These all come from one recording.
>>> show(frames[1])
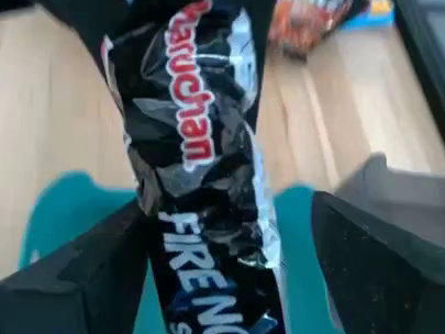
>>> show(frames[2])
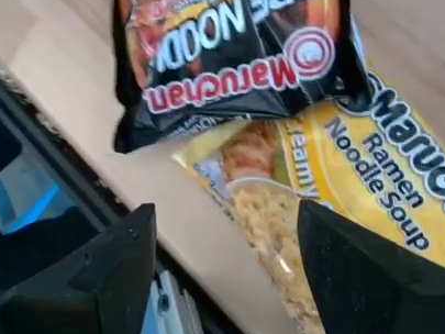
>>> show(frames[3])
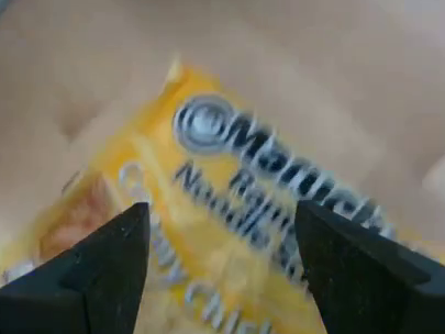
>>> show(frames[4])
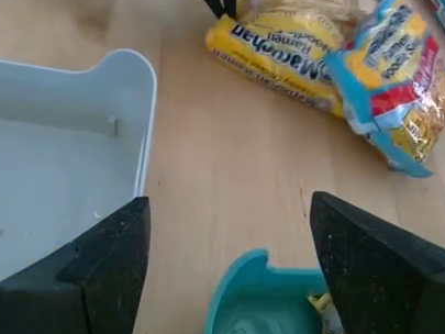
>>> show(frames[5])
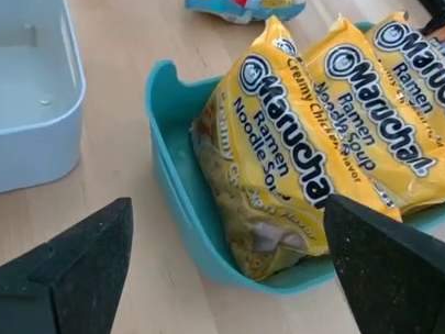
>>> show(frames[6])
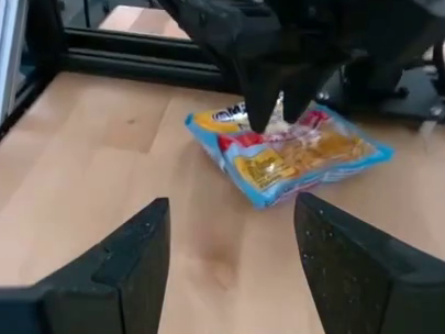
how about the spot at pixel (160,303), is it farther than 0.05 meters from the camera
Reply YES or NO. YES
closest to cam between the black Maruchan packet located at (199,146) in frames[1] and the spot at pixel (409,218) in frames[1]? black Maruchan packet located at (199,146) in frames[1]
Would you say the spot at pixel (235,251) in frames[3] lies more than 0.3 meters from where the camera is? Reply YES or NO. NO
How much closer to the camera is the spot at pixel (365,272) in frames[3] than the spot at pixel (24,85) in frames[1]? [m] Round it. 0.23
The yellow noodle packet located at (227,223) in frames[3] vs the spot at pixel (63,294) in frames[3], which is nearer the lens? spot at pixel (63,294) in frames[3]
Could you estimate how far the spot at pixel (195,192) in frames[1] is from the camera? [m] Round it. 0.09
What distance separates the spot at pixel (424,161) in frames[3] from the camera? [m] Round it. 0.14
